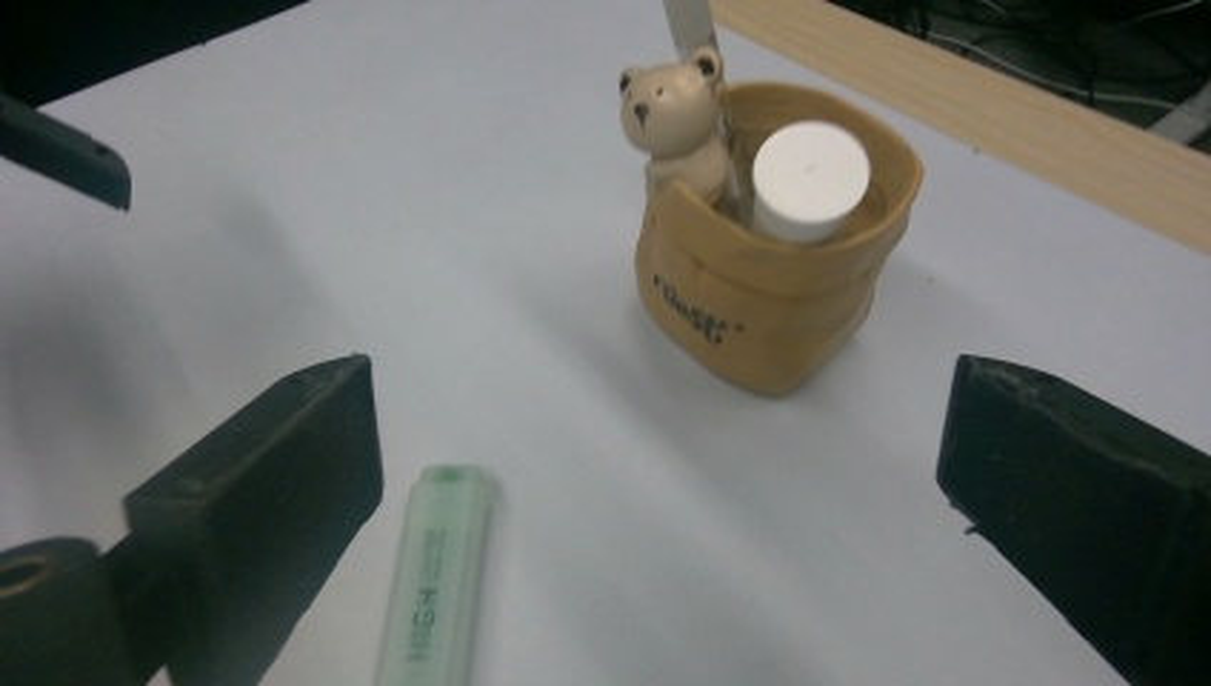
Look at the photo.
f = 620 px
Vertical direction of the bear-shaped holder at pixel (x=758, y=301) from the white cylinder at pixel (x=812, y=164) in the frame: down
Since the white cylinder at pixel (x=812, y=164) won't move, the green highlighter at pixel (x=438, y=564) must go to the right in the image to meet it.
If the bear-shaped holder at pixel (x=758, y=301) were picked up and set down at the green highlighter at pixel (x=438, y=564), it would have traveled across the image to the left.
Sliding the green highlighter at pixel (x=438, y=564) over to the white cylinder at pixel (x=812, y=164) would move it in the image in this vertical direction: up.
